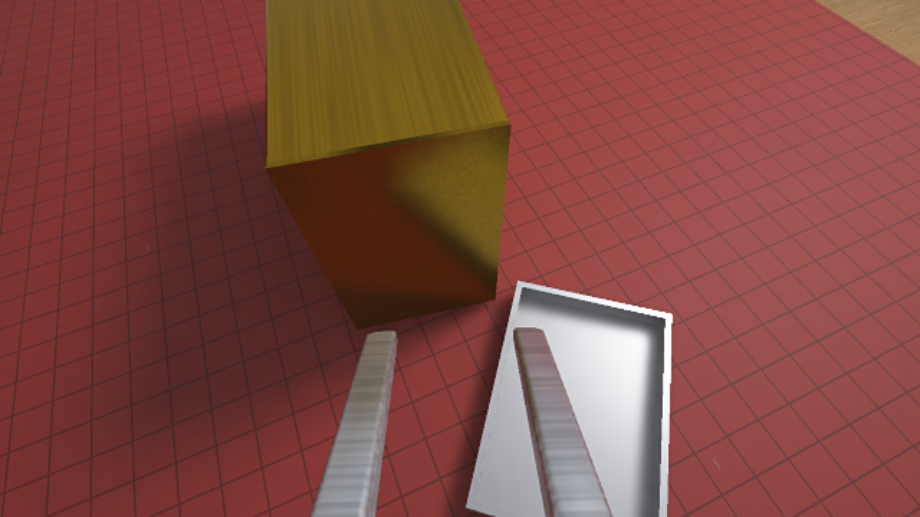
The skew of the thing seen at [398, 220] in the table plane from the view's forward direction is 10°.
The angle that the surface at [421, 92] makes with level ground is 0°.
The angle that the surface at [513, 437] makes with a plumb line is 90°.
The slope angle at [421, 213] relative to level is 90°.
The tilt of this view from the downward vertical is 32°.
